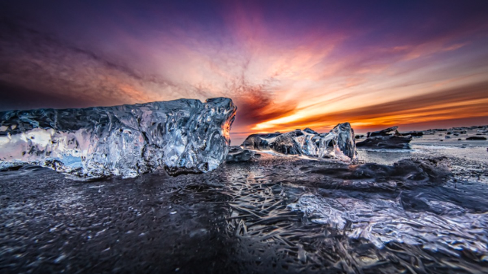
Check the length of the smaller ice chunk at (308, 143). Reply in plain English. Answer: My estimate is 0.85 meters.
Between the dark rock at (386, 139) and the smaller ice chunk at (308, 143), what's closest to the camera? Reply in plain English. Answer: Closer: the smaller ice chunk
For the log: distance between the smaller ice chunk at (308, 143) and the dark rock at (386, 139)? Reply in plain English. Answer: Approximately 1.13 meters.
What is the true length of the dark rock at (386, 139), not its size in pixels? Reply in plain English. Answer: Roughly 0.60 meters at its longest.
